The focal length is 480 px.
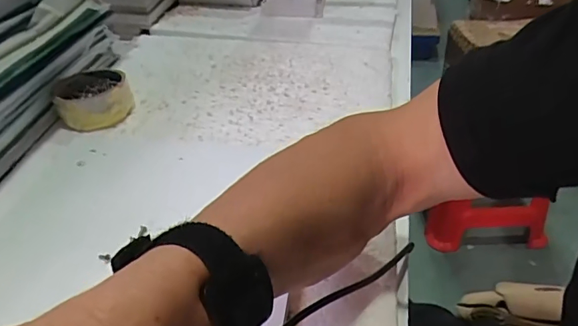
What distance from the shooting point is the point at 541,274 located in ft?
4.617

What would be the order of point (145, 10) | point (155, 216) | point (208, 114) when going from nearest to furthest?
point (155, 216) → point (208, 114) → point (145, 10)

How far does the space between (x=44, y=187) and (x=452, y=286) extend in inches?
49.04

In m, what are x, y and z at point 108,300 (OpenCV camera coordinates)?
(-0.055, 0.042, 0.144)

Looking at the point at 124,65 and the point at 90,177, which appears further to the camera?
the point at 124,65

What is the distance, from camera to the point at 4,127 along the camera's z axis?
48.3 centimetres

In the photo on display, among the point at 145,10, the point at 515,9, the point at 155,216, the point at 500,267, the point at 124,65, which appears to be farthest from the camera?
the point at 515,9

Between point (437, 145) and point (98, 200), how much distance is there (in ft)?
1.067

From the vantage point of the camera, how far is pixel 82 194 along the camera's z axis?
0.460 meters

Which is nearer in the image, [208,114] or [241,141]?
[241,141]

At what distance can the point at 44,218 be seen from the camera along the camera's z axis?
1.441ft

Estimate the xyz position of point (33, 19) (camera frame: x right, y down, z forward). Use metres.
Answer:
(-0.280, -0.157, 0.523)

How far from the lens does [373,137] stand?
11.78 inches

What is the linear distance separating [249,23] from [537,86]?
0.654m

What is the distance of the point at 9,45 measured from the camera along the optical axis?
0.474m

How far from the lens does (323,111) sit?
1.889ft

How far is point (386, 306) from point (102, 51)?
0.559 m

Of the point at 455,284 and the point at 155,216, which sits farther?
the point at 455,284

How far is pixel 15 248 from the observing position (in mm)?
415

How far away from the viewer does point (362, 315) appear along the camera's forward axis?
33.6cm

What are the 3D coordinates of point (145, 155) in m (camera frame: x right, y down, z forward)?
(-0.153, -0.008, 0.505)

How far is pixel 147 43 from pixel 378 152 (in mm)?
581

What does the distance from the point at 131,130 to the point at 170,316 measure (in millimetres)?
432
